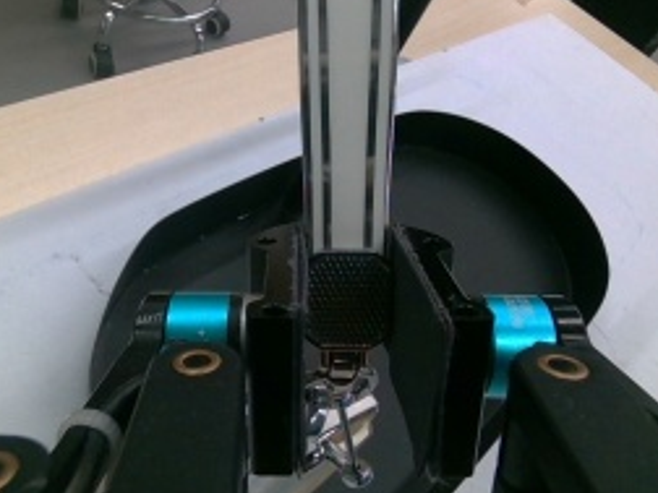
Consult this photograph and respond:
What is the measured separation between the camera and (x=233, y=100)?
368 mm

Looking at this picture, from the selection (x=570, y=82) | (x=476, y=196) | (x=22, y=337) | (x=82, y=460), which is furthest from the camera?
(x=570, y=82)

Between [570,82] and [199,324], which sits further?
[570,82]

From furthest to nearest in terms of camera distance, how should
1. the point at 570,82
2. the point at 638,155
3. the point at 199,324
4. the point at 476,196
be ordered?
the point at 570,82 > the point at 638,155 > the point at 476,196 > the point at 199,324

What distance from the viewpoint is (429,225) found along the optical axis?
0.33m

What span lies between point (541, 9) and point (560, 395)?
66.1 cm

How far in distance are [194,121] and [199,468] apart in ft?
1.04

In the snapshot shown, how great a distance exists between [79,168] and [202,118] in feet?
0.28

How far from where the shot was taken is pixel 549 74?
0.50 metres

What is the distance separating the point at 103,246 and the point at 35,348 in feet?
0.19

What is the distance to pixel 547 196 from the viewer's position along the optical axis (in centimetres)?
36.0

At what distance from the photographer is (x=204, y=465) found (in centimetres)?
5.0

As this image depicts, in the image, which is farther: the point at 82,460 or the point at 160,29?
the point at 160,29

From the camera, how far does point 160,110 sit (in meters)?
0.34

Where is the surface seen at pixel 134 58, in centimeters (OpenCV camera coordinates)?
(-46.1, -44.4, 130.8)

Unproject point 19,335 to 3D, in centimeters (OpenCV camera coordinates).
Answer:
(-12.2, 3.5, 21.5)

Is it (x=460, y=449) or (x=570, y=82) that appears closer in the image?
(x=460, y=449)

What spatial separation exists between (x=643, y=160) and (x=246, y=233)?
0.35 m

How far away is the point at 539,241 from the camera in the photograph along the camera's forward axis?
35.8 cm

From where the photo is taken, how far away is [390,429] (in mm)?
242

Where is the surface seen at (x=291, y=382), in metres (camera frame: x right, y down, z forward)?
(-0.005, 0.018, 0.076)

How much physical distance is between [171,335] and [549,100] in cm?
46.1

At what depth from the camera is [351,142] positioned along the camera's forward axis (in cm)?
8.1
